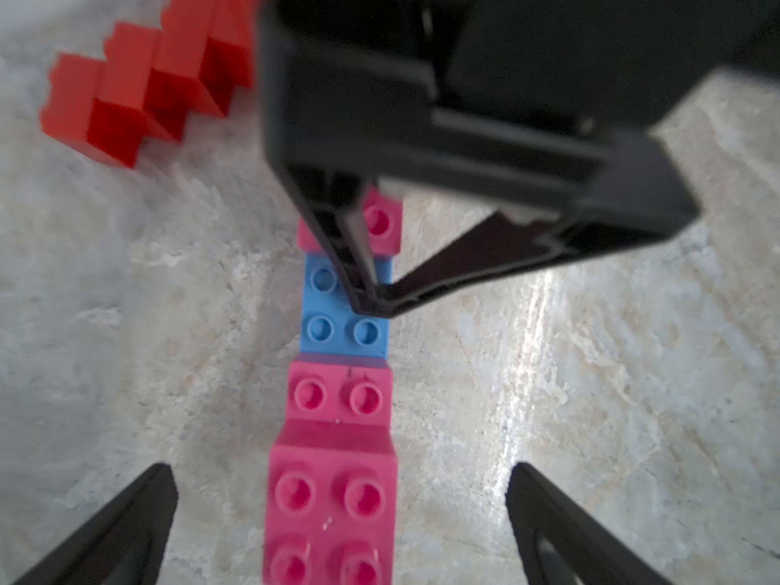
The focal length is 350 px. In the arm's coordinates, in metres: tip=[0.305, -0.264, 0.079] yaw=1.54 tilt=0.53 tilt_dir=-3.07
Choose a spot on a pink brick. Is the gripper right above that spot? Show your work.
Pink brick: at (333, 464)
Where the gripper would land: (342, 476)
Offset right in the picture: about -0.001 m
Offset up in the picture: about 0.007 m
Picture right, in the arm's axes = (cos(yaw), sin(yaw)) = (cos(1.54), sin(1.54)) = (0.031, 1.000)
Picture up, in the arm's axes = (-sin(yaw), cos(yaw)) = (-1.000, 0.031)
Move = offset right * picture right + offset up * picture up = -0.001 * (0.031, 1.000) + 0.007 * (-1.000, 0.031) = (-0.007, -0.001) m
Goal = tip + move = (0.305, -0.264) + (-0.007, -0.001) = (0.298, -0.265) m
Distance to move = sqrt((-0.007)^2 + (-0.001)^2) = 0.007 m
Lined up (within 0.02 m)? 0.007 < 0.02, so yes
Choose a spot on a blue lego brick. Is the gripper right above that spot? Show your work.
Blue lego brick: at (337, 331)
Where the gripper would land: (342, 476)
Offset right in the picture: about -0.004 m
Offset up in the picture: about 0.034 m
Picture right, in the arm's axes = (cos(yaw), sin(yaw)) = (cos(1.54), sin(1.54)) = (0.031, 1.000)
Picture up, in the arm's axes = (-sin(yaw), cos(yaw)) = (-1.000, 0.031)
Move = offset right * picture right + offset up * picture up = -0.004 * (0.031, 1.000) + 0.034 * (-1.000, 0.031) = (-0.034, -0.003) m
Goal = tip + move = (0.305, -0.264) + (-0.034, -0.003) = (0.271, -0.267) m
Distance to move = sqrt((-0.034)^2 + (-0.003)^2) = 0.034 m
Lined up (within 0.02 m)? 0.034 >= 0.02, so no
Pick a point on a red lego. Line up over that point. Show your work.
Red lego: at (80, 121)
Where the gripper would land: (342, 476)
Offset right in the picture: about -0.105 m
Offset up in the picture: about 0.111 m
Picture right, in the arm's axes = (cos(yaw), sin(yaw)) = (cos(1.54), sin(1.54)) = (0.031, 1.000)
Picture up, in the arm's axes = (-sin(yaw), cos(yaw)) = (-1.000, 0.031)
Move = offset right * picture right + offset up * picture up = -0.105 * (0.031, 1.000) + 0.111 * (-1.000, 0.031) = (-0.114, -0.102) m
Goal = tip + move = (0.305, -0.264) + (-0.114, -0.102) = (0.191, -0.366) m
Distance to move = sqrt((-0.114)^2 + (-0.102)^2) = 0.153 m
Lined up to begin with (within 0.02 m)? 0.153 >= 0.02, so no
